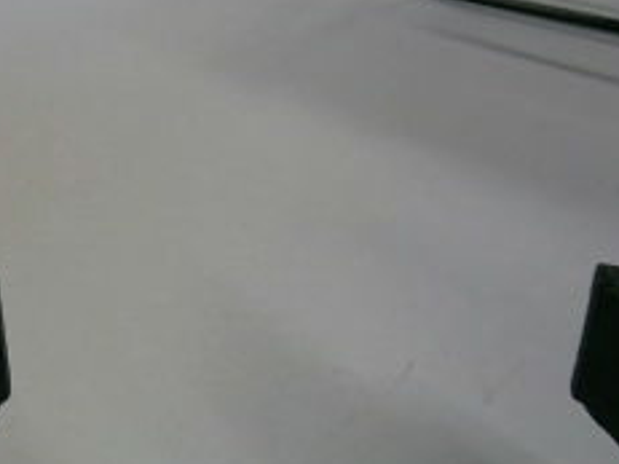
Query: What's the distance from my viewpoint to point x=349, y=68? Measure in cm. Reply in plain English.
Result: 22.6cm.
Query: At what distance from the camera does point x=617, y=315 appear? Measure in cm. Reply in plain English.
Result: Maybe 8.6cm.
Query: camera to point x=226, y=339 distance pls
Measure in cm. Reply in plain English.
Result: Estimated at 15.5cm.
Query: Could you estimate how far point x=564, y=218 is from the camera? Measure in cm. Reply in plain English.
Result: 16.9cm from the camera.
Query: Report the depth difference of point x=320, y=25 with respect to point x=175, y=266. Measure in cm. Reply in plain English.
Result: Point x=320, y=25 is 7.4cm farther back.
